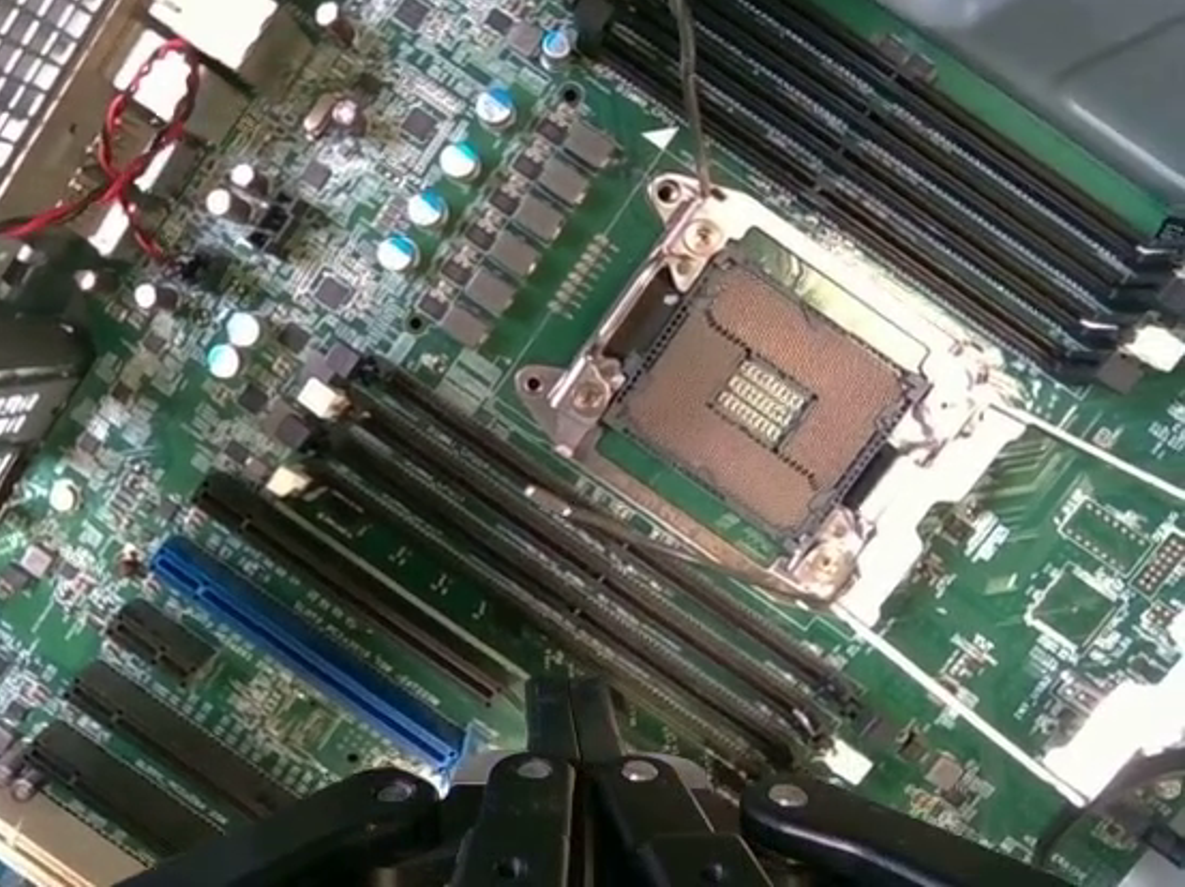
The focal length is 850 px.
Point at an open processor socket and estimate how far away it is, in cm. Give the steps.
Location: (757, 386)
Opposite edges: (707, 494), (864, 261)
Apparent size = √((864 − 707)² + (494 − 261)²) = 281 px
True size ≈ 6.7 cm
Distance = focal length × true size / apparent size = 850 × 6.7 / 281 = 20.3 cm
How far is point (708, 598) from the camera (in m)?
0.203
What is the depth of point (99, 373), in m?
0.216
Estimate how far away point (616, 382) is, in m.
0.205
